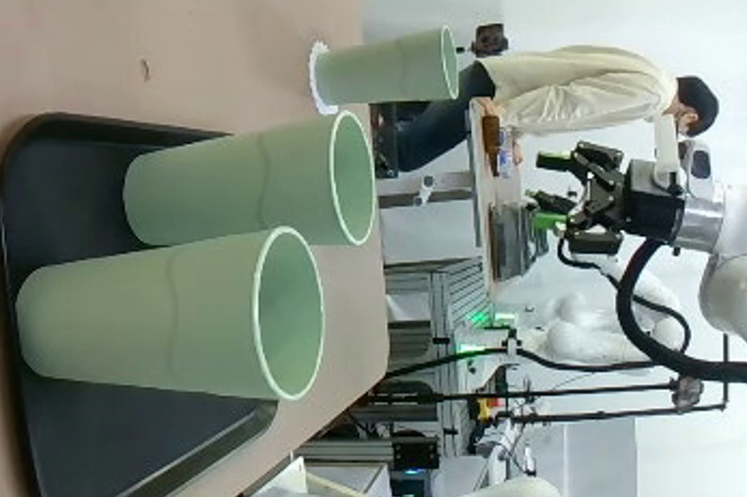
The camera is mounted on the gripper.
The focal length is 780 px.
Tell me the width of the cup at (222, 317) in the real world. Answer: Maybe 7.0 centimeters.
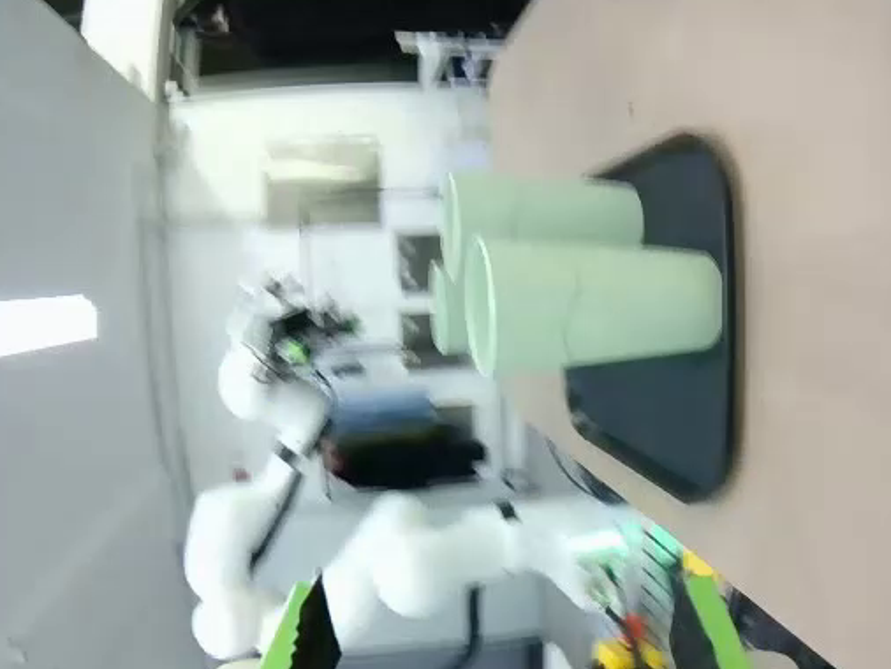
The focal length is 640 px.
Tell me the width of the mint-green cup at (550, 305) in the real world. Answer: Maybe 7.4 centimeters.
